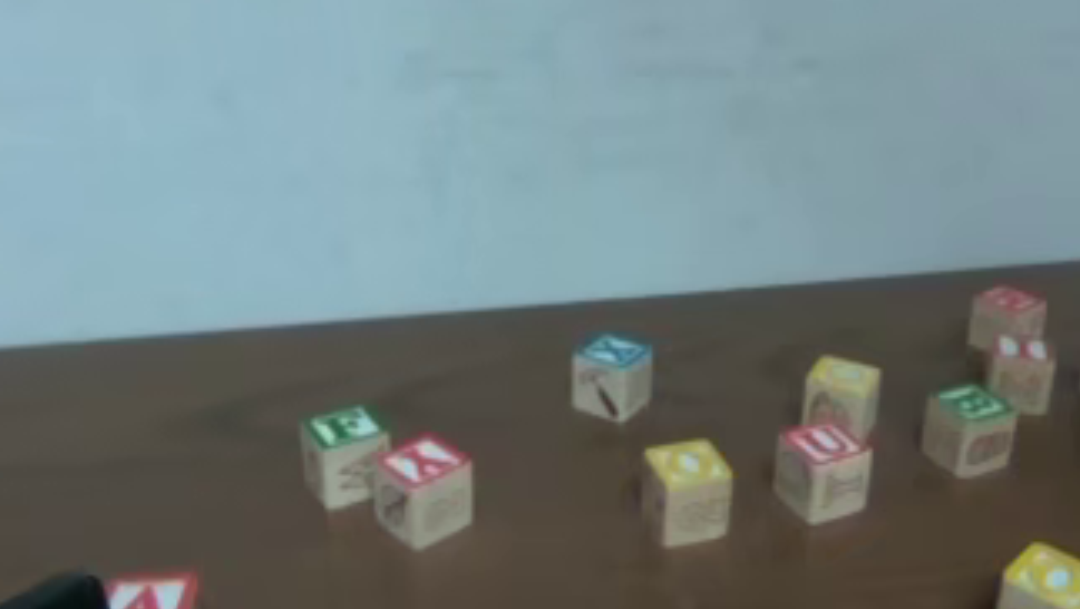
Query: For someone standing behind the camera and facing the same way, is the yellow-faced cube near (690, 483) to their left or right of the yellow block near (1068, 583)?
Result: left
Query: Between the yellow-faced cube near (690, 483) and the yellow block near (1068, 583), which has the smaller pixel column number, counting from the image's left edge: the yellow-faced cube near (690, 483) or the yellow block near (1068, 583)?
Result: the yellow-faced cube
